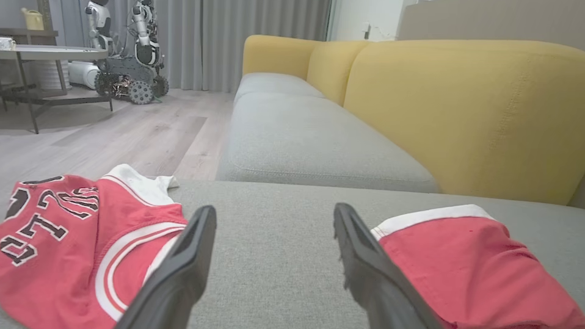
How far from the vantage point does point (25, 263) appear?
241 millimetres

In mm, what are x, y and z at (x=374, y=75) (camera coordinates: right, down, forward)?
(359, -390, 1377)

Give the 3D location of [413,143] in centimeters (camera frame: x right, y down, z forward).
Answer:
(38.4, -6.6, 97.9)

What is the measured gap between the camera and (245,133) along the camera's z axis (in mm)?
893

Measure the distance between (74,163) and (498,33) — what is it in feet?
6.07

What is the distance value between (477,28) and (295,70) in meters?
1.83

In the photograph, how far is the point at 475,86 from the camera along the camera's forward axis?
2.502 feet

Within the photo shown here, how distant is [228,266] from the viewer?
309 mm

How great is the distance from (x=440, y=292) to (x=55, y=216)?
37.9 centimetres

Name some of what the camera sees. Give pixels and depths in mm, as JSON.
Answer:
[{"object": "jersey", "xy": [71, 248], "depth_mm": 257}, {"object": "round table", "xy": [35, 53], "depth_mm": 1589}, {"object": "yellow backrest", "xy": [480, 113], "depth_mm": 735}]

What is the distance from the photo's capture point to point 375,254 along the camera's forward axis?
8.0 centimetres

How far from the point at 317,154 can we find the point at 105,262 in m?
0.57

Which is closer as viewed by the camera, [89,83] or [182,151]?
[182,151]

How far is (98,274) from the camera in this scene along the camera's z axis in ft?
0.86

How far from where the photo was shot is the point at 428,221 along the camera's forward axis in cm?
35.2

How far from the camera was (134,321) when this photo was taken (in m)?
0.06

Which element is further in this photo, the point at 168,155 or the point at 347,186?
the point at 168,155

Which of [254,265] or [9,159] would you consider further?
[9,159]
